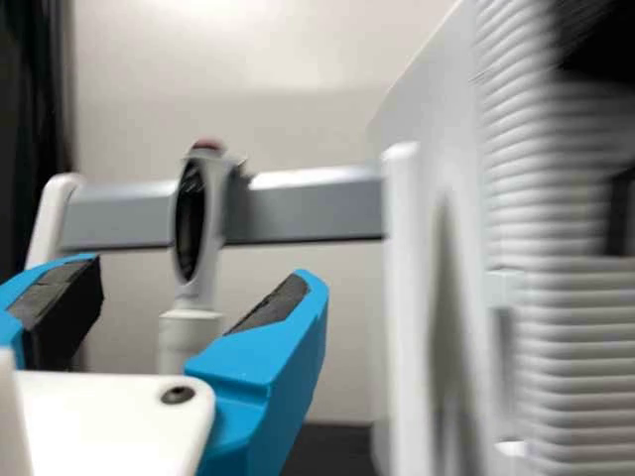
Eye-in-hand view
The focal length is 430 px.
The image puts the spot at [598, 230] at a depth of 19.6 cm.
The vector from the spot at [28, 142] to the spot at [314, 72] has a length of 66.5 cm.
The spot at [150, 85] lies at roughly 103.5 cm from the camera.
The spot at [314, 72] sits 92.9 cm from the camera.
